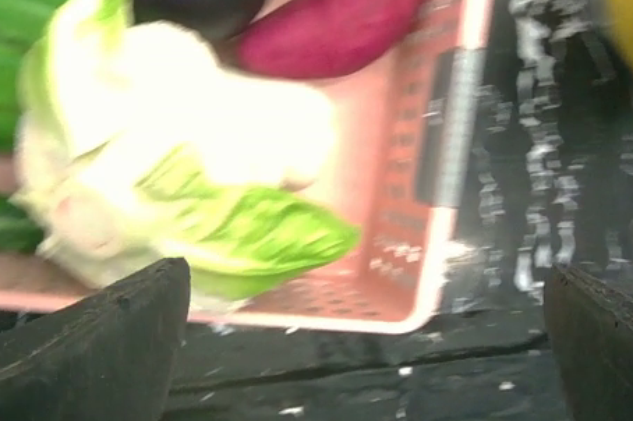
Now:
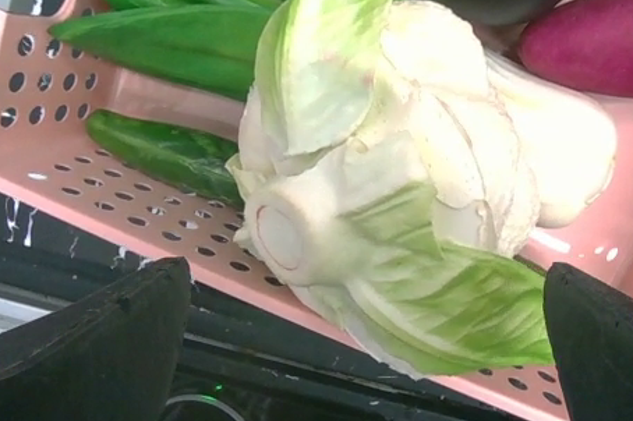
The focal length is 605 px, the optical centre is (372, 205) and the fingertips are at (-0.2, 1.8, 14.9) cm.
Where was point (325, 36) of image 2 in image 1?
[83, 58]
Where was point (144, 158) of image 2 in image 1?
out of view
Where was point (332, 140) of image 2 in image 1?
[106, 137]
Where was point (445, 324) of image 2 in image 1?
[237, 246]
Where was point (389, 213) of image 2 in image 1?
[169, 173]
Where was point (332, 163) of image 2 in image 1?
[112, 152]
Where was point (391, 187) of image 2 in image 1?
[164, 153]
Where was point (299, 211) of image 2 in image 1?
[98, 192]
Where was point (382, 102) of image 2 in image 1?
[140, 98]
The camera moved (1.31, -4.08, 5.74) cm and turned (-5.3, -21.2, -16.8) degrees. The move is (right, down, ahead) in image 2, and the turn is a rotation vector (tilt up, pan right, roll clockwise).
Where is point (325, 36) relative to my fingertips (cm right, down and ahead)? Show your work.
In image 1: (83, 58)
Lens distortion: small
With the camera's turn undone = (83, 58) rotated by (5.3, 21.2, 16.8) degrees = (377, -30)
Parallax in y = -30 - 36 = -66 px
Pixels from centre = -30 - 205 = -235 px
Depth = (focal length * move down - pixels from centre * move ahead) / parallax = (605 * (-4.08) - (-235) * 5.74) / (-66) = (-2468.4 - (-1348.9)) / (-66) = -1119.5 / (-66) = 17.0 cm
Right of the camera = (x - centre x) * depth / focal length = (325 - 372) * 17.0 / 605 = -1.3 cm
Down from the camera = (y - centre y) * depth / focal length = (36 - 205) * 17.0 / 605 = -4.7 cm
From the fingertips = (right, down, depth) - fingertips = (-1.3, -4.7, 17.0) - (-0.2, 1.8, 14.9) = (-1.1, -6.5, 2.1) cm
Would the fingertips close on that exact spot? no
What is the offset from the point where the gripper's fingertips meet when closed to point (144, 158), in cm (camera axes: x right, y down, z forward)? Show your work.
In image 1: out of view, so can't triangulate
Estimated depth ≈ 27.0 cm
Right of the camera = (x - centre x) * depth / focal length = (144 - 372) * 27.0 / 605 = -10.2 cm
Down from the camera = (y - centre y) * depth / focal length = (158 - 205) * 27.0 / 605 = -2.1 cm
From the fingertips = (right, down, depth) - fingertips = (-10.2, -2.1, 27.0) - (-0.2, 1.8, 14.9) = (-10.0, -3.9, 12.1) cm
Would the fingertips close on that exact spot? no
